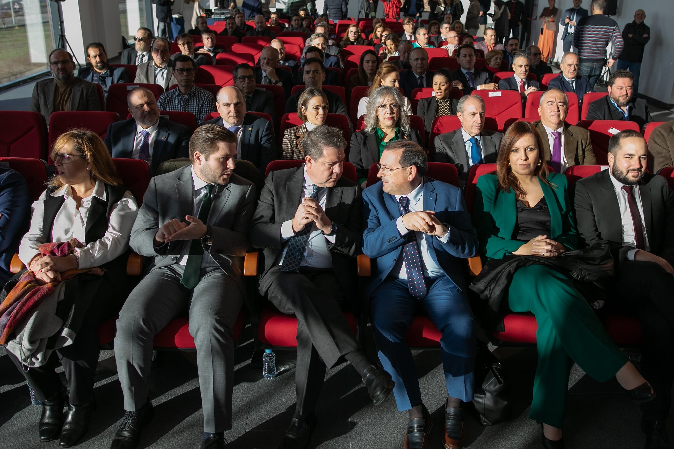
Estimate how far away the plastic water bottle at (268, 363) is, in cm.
243.9
